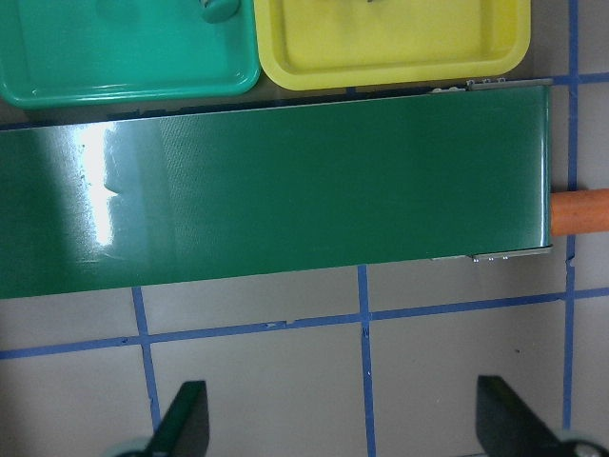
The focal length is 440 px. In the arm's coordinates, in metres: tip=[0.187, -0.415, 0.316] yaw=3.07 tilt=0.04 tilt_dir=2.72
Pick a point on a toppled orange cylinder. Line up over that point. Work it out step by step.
Toppled orange cylinder: at (580, 211)
Where the gripper would land: (309, 261)
Offset right in the picture ≈ 0.283 m
Offset up in the picture ≈ 0.040 m
Picture right, in the arm's axes = (cos(yaw), sin(yaw)) = (cos(3.07), sin(3.07)) = (-0.997, 0.072)
Picture up, in the arm's axes = (-sin(yaw), cos(yaw)) = (-0.072, -0.997)
Move = offset right · picture right + offset up · picture up = 0.283 · (-0.997, 0.072) + 0.040 · (-0.072, -0.997) = (-0.285, -0.020) m
Goal = tip + move = (0.187, -0.415) + (-0.285, -0.020) = (-0.098, -0.435) m
Distance to move = √((-0.285)² + (-0.020)²) = 0.286 m
Already lined up (within 0.02 m)? 0.286 ≥ 0.02, so no
